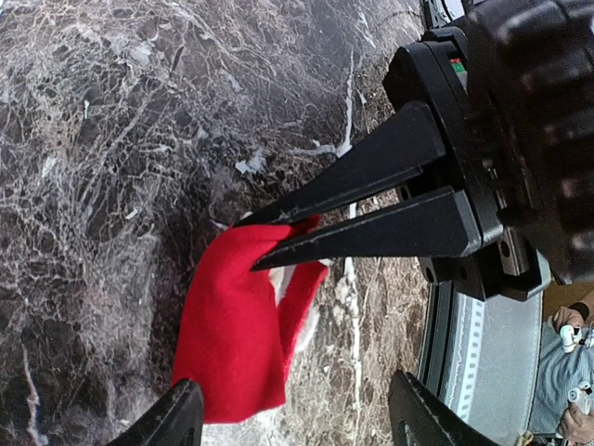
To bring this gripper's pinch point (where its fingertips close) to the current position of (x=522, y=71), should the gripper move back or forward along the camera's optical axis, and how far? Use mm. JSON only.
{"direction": "back", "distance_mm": 63}

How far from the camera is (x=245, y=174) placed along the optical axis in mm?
152

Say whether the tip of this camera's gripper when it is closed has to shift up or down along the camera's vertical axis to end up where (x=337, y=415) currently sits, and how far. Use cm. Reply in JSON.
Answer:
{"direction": "down", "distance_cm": 5.7}

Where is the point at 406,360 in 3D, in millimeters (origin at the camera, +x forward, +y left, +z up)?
(206, -85, -98)

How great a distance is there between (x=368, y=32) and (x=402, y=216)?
238 mm

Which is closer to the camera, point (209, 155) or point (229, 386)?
point (229, 386)

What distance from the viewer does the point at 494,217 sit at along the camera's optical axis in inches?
3.36

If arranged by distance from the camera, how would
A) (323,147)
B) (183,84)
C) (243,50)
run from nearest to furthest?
(183,84), (243,50), (323,147)

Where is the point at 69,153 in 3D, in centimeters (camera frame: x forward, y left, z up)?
(10.4, 8.7, 2.8)

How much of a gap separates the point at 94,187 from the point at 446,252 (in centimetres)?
12.8

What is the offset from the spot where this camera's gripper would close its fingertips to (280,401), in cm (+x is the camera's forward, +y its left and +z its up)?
(1.4, 0.6, -1.2)

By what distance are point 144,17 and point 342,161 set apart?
0.425 ft

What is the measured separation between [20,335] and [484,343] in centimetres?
38.5

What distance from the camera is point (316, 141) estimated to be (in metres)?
0.184

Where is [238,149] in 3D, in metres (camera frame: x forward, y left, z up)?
(0.152, 0.024, 0.037)

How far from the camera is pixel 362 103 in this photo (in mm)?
219

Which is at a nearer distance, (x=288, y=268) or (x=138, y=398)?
(x=138, y=398)

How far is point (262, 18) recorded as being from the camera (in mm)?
175

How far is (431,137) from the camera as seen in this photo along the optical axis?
88mm

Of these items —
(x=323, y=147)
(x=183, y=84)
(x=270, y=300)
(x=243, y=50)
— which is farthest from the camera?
(x=323, y=147)

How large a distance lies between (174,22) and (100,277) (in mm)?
132

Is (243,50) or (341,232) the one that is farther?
(243,50)

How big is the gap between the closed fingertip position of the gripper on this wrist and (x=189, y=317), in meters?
0.045

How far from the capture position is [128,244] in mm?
115

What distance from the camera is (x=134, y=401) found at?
10.3 cm

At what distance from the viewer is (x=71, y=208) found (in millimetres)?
102

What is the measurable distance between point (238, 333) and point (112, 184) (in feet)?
0.249
